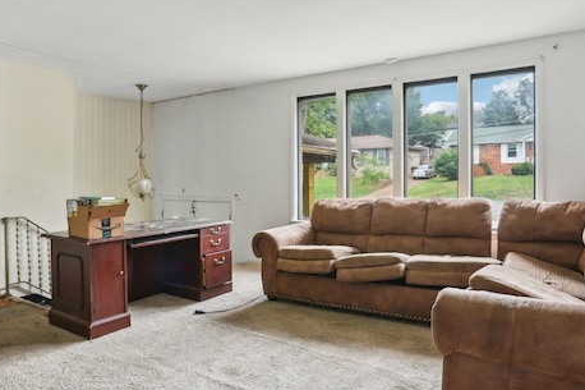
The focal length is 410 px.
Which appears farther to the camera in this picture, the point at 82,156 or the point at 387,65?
the point at 82,156

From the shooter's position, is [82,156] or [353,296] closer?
[353,296]

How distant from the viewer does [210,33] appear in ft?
11.7

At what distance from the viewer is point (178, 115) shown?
21.3ft

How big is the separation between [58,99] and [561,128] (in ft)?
17.1

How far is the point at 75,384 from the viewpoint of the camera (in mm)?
2361

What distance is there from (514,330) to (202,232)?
9.28ft

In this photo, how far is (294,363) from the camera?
2.55 metres

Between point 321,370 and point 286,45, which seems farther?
point 286,45

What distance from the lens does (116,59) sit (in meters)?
4.36

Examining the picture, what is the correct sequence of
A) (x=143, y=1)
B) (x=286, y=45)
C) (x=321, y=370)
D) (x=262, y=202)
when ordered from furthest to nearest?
(x=262, y=202)
(x=286, y=45)
(x=143, y=1)
(x=321, y=370)

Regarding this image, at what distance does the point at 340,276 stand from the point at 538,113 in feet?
7.89

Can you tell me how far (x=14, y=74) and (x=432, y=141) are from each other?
4443mm

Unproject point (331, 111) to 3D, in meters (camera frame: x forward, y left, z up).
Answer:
(5.10, -0.49, 1.04)

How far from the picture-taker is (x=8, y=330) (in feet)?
10.6

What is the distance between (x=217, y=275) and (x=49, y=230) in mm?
2151

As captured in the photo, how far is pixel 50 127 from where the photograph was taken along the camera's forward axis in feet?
15.2

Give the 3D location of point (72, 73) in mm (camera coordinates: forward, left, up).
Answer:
(4826, 2537, 1405)

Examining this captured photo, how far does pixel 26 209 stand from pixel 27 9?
2258 mm

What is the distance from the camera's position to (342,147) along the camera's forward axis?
16.1ft

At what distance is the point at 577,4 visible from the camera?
9.68 feet

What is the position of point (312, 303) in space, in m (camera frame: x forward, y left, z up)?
(3.67, -0.18, -0.96)

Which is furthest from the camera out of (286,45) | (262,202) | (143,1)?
(262,202)
